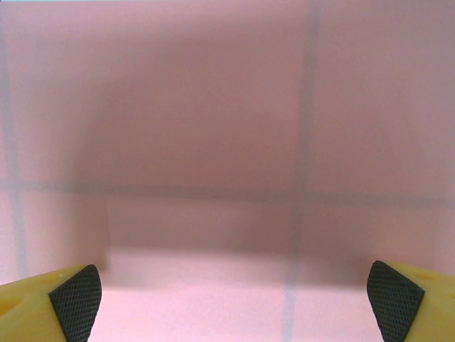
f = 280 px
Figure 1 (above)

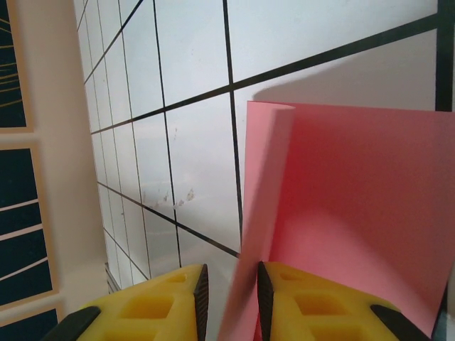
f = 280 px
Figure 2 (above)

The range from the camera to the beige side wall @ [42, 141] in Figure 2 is 22 inches.
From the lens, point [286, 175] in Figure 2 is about 5 inches away.
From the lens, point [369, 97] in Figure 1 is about 4 inches away.
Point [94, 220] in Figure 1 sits 4 inches from the camera.
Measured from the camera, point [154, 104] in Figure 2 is 10 inches away.
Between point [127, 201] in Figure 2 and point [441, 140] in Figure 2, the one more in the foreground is point [441, 140] in Figure 2.
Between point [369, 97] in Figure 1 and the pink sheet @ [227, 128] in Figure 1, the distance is 2 inches.
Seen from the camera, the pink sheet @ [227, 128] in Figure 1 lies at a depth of 4 inches.
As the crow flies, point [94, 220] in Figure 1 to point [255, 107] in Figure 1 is 3 inches.
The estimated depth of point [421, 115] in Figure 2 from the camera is 3 inches.
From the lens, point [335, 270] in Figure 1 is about 4 inches away.
